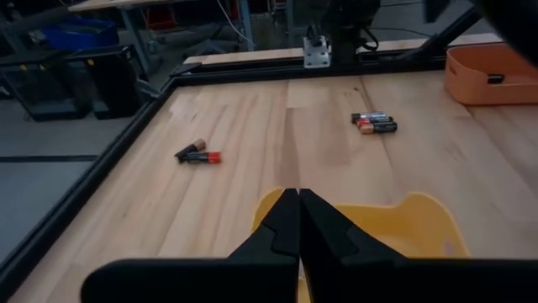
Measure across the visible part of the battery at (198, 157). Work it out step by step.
Physical span: about 5.5 cm
Opposite edges: (183, 157), (220, 157)
Apparent span = 220 - 183 = 37 px
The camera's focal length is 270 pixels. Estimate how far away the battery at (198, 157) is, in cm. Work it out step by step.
Depth = focal length * physical span / apparent span = 270 * 5.5 / 37 = 40.1 cm
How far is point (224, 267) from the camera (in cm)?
3.5
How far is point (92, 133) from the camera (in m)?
2.159
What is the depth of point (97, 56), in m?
2.017
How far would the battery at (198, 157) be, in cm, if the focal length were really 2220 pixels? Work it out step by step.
Depth = focal length * physical span / apparent span = 2220 * 5.5 / 37 = 330.0 cm
